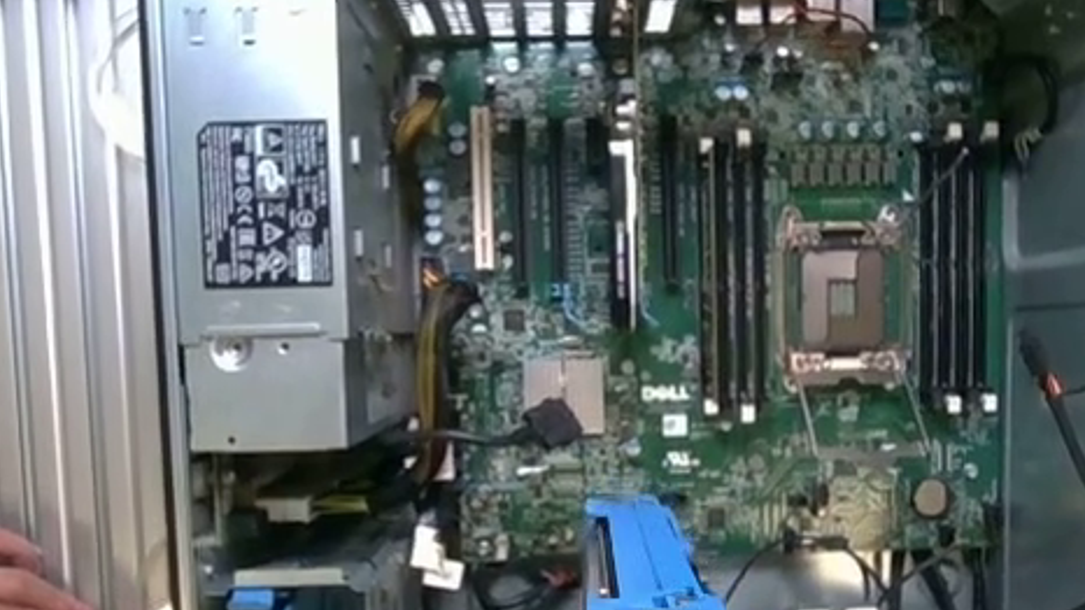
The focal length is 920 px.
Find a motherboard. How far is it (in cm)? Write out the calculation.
Position in the image: (722, 236)
Edges: (705, 32), (721, 553)
Span in the image = √((721 - 705)² + (553 - 32)²) = 521 px
True span ≈ 29.0 cm
Depth = focal length × true span / span in the image = 920 × 29.0 / 521 = 51.2 cm
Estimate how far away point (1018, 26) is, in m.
0.478
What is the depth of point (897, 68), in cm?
50.6
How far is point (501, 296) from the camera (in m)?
0.509
